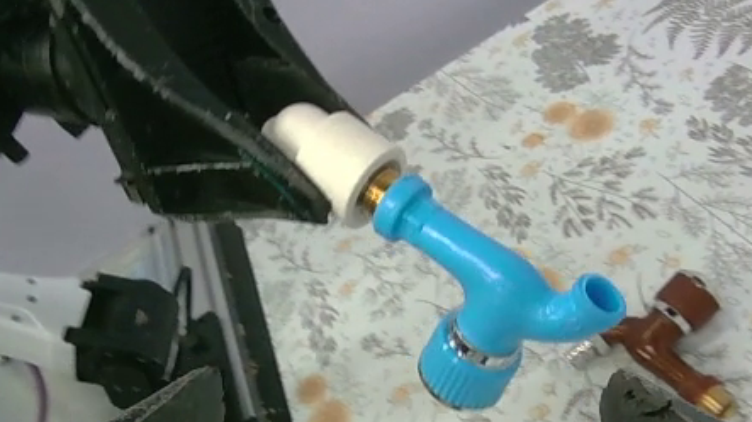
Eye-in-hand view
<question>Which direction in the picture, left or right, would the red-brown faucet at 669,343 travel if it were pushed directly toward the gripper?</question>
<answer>Left.</answer>
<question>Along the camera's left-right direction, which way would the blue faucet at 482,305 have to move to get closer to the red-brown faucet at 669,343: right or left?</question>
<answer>Right.</answer>
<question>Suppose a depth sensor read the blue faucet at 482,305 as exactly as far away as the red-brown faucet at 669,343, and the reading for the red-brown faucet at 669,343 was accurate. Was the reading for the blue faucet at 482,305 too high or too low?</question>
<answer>Too high.</answer>
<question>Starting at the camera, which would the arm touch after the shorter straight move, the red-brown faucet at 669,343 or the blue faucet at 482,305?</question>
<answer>The blue faucet.</answer>
